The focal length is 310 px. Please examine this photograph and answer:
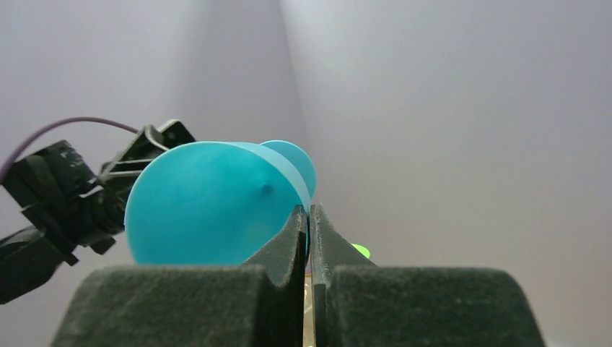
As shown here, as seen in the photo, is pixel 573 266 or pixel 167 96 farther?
pixel 167 96

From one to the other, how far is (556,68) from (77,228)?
2.247 ft

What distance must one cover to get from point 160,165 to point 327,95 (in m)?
0.77

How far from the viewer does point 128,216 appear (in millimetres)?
141

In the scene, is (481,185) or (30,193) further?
(481,185)

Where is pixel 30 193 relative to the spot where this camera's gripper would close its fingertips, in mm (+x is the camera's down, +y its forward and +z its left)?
(0, 175, 293)

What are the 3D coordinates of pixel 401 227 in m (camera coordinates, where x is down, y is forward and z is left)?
(0.125, 0.808, -0.231)

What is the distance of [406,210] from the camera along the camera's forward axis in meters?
0.78

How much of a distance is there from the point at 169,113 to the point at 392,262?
2.288 ft

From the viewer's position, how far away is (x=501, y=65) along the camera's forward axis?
526 mm

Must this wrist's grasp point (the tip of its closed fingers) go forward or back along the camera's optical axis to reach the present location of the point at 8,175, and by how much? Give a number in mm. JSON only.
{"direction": "forward", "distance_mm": 169}

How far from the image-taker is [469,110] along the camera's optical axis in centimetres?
58.9

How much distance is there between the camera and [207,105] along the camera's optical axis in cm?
79.6

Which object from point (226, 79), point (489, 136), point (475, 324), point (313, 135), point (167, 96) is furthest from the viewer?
point (313, 135)

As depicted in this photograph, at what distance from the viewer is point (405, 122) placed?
27.69 inches

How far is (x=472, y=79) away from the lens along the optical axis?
22.39 inches

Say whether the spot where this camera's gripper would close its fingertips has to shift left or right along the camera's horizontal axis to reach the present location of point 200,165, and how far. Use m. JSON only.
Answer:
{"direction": "left", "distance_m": 0.049}

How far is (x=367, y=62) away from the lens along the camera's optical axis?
73.5cm

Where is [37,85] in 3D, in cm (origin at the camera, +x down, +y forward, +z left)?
(-17.8, 59.4, 52.6)

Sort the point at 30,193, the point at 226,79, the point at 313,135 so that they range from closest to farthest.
the point at 30,193 < the point at 226,79 < the point at 313,135

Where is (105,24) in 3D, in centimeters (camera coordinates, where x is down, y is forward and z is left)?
(-32.5, 65.5, 43.7)

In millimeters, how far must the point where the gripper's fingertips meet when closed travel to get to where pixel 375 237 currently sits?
783

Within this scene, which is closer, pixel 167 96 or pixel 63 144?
pixel 63 144

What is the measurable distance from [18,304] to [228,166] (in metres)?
0.75

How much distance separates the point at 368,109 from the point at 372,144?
0.09 meters

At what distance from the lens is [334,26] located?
2.556 ft

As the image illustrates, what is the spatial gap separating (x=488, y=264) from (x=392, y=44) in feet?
1.66
